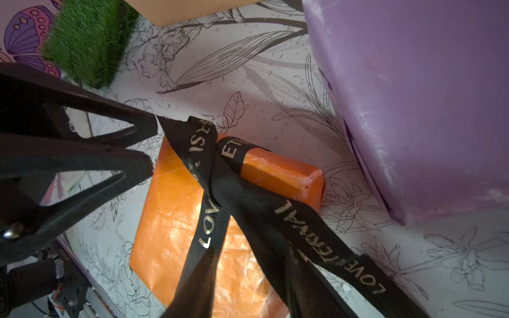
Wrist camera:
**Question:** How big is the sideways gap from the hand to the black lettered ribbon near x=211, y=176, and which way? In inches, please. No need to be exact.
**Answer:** Left 1 inch

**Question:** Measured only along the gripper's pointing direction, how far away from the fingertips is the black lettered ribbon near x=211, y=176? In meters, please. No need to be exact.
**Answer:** Approximately 0.03 meters

